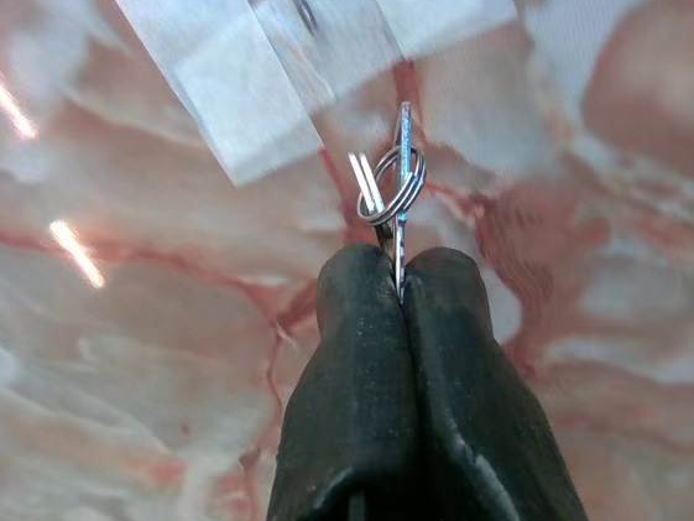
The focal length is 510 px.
Range to point (248, 55)? Answer: 5.9 in
Distance from camera: which is greater, point (603, 35) or point (31, 166)? Answer: point (31, 166)
How far is point (586, 287) from where the picture was taken? Answer: 7.4 in
What distance separates point (603, 35) from point (248, 55)? Answer: 4.1 in
5 in: is point (125, 256) farther than that from the camera? Write 1 for yes and 0 for no. Answer: 1
Please report the distance between the lens and point (168, 259). Answer: 7.3 in
